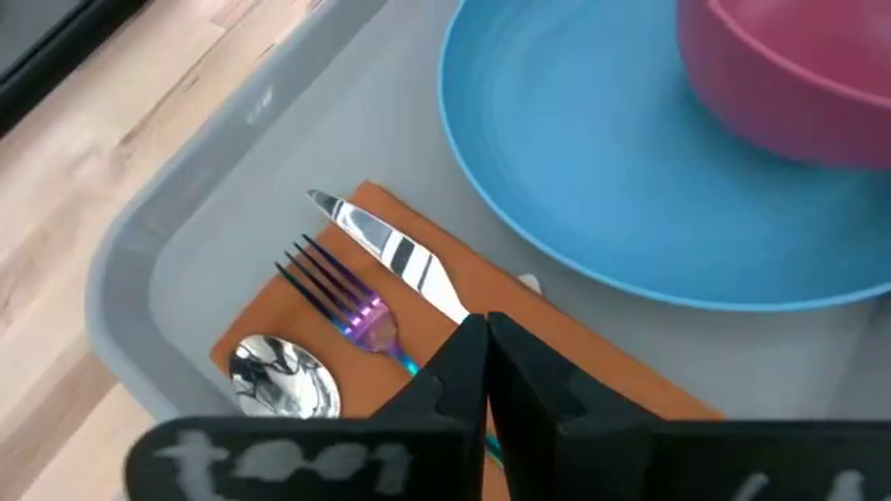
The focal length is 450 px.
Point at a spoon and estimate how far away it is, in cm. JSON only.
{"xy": [283, 382], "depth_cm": 20.6}
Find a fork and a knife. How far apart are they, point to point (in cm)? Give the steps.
Fork: pixel (359, 317), depth ≈ 21.4 cm
Knife: pixel (412, 263), depth ≈ 22.1 cm
Difference across the image ≈ 3.6 cm
Depth difference = 22.1 − 21.4 = 0.7 cm
Distance = √(difference across the image² + depth difference²) = √(3.6² + 0.7²) = 3.7 cm
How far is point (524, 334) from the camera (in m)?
0.092
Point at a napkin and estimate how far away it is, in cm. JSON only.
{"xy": [280, 315], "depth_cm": 22.6}
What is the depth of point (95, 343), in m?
0.233
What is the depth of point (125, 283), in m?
0.250
